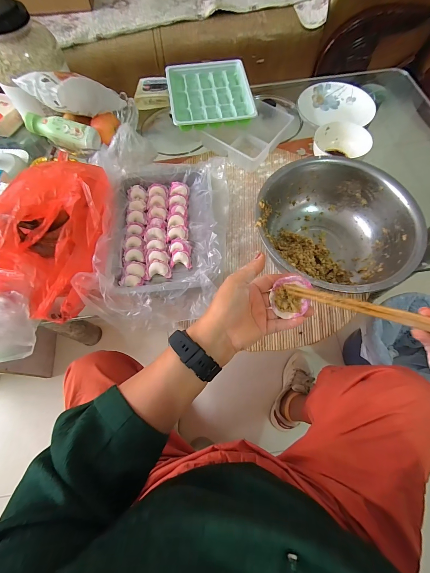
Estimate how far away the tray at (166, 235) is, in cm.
54.5
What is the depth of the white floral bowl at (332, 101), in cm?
71.5
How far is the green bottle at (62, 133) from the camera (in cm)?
59.0
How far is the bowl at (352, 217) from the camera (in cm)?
49.8
